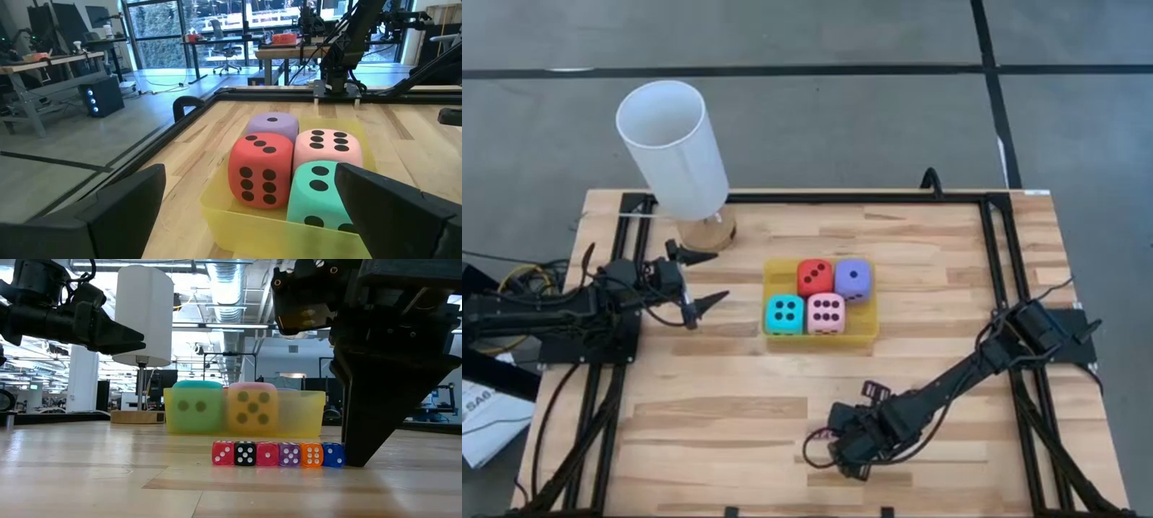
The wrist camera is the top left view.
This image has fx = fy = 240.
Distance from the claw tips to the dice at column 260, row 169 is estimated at 0.18 m.
